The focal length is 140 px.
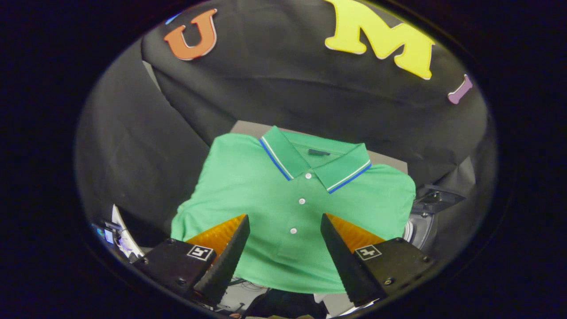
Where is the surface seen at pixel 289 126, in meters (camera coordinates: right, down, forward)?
(0.011, -0.229, 0.793)

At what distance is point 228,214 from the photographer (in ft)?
0.57

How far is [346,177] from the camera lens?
187 millimetres

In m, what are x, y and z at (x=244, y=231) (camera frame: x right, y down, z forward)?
(-0.043, 0.078, 0.120)

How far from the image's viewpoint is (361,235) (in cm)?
8.9

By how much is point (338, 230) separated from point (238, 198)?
0.14 m

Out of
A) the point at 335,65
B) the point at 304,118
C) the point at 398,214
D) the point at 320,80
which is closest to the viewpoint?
the point at 398,214

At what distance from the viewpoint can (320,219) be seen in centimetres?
17.1

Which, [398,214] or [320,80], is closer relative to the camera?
[398,214]

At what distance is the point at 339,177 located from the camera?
0.617ft

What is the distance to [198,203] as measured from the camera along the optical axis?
18.0cm

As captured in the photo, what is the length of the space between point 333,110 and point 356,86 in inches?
7.55

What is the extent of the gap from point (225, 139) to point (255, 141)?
0.172ft

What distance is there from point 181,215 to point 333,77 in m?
0.61

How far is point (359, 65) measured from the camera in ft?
1.02

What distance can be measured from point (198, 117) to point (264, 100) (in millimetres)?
555

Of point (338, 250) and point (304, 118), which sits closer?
point (338, 250)

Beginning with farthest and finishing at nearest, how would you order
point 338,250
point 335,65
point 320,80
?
point 320,80
point 335,65
point 338,250

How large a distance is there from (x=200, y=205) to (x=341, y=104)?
2.035 feet

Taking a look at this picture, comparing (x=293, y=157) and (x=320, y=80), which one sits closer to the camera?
(x=293, y=157)

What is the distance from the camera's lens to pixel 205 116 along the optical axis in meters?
0.81

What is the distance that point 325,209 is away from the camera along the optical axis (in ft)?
0.57

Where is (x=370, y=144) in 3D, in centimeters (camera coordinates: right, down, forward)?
(50.9, -12.0, 77.1)
